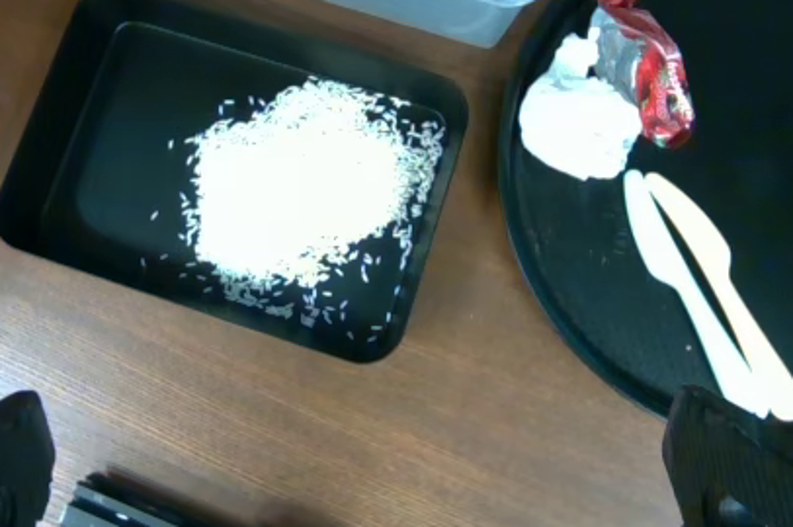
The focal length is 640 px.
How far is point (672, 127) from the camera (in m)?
0.401
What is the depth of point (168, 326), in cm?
41.6
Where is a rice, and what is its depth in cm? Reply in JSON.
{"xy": [303, 198], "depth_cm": 43.0}
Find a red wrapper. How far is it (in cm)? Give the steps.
Location: (651, 57)
Opposite edges: (596, 7), (690, 130)
Size in pixels = √((690 - 596)² + (130 - 7)²) = 155 px
True size ≈ 10.1 cm
Depth = focal length × true size / size in pixels = 640 × 10.1 / 155 = 41.7 cm
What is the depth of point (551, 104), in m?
0.402
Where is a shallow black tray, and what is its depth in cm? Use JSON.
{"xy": [49, 139], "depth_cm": 42.5}
